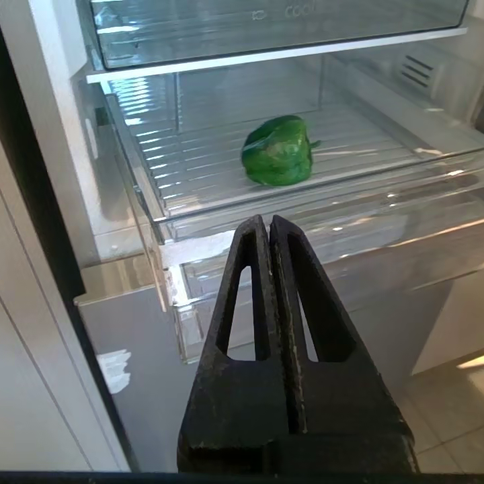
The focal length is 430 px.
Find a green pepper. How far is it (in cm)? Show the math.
Pixel: (275, 150)
Edge pixels: (243, 164), (309, 142)
Size in pixels = sqrt((309 - 243)^2 + (164 - 142)^2) = 70 px
True size ≈ 8.3 cm
Depth = focal length * true size / size in pixels = 430 * 8.3 / 70 = 51.0 cm
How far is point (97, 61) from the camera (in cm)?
42.3
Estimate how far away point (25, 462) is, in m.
0.714
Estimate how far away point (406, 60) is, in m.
0.604
